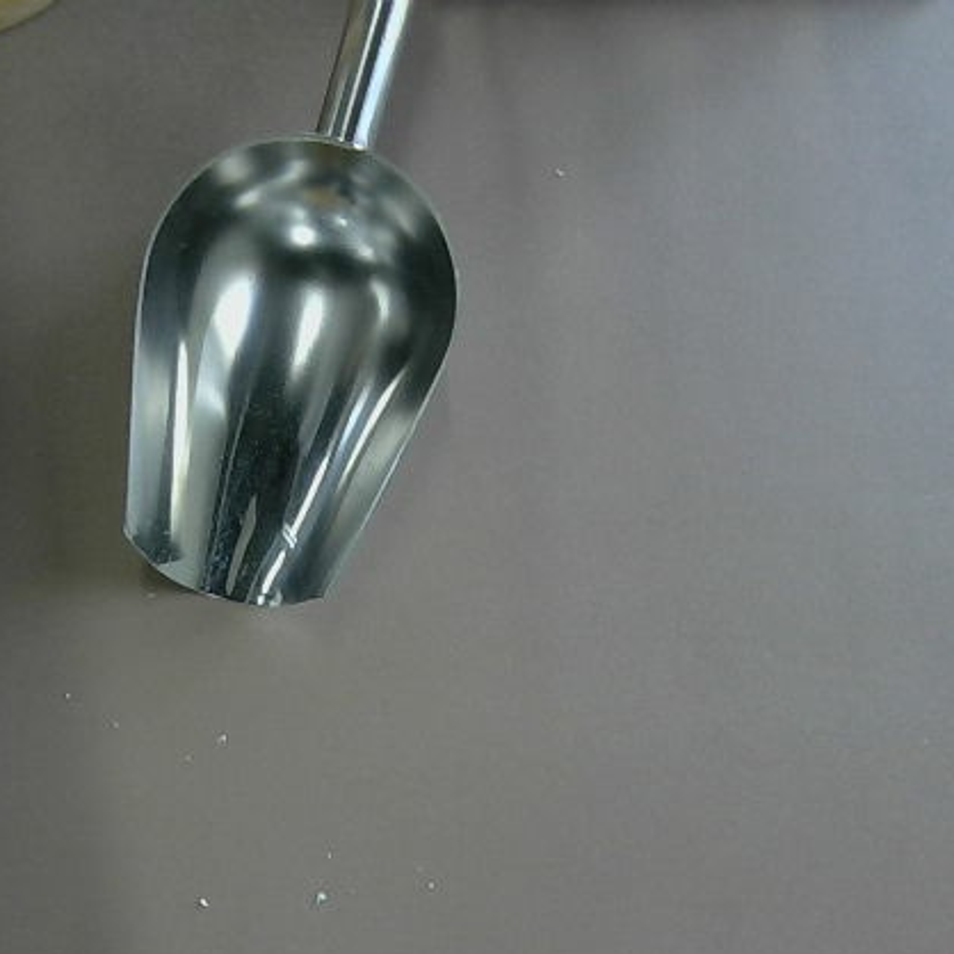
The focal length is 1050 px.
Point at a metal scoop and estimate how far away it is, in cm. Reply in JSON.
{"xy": [290, 377], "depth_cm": 33.4}
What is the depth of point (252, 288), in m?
0.328
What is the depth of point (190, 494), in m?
0.336
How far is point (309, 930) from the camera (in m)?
0.356
